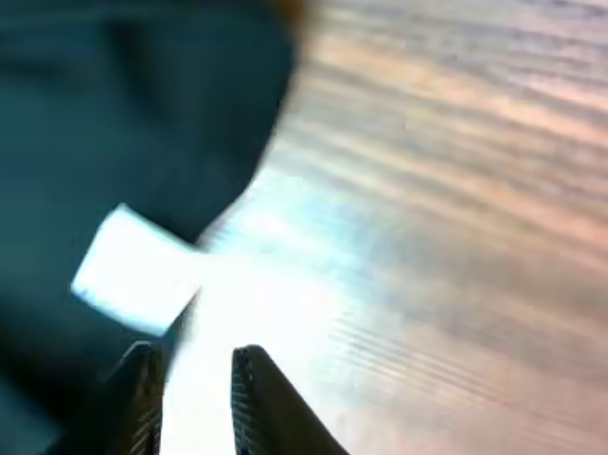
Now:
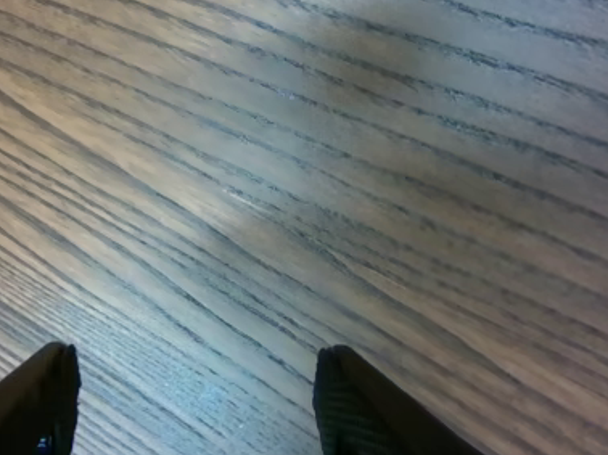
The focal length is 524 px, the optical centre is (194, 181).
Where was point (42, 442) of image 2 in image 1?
on the gripper
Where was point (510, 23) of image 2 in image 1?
out of view
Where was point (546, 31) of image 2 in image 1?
out of view
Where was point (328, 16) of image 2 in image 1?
out of view
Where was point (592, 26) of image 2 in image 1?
out of view
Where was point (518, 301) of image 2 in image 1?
out of view
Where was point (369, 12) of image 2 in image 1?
out of view
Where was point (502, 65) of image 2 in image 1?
out of view
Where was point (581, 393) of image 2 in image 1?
out of view
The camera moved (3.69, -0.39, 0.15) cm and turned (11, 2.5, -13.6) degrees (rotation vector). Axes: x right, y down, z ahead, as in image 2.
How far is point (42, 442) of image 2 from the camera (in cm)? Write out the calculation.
Same point in image 1: it moves with the camera, so can't triangulate
Depth ≈ 8.1 cm
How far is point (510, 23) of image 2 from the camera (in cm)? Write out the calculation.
Same point in image 1: out of view, so can't triangulate
Depth ≈ 12.1 cm
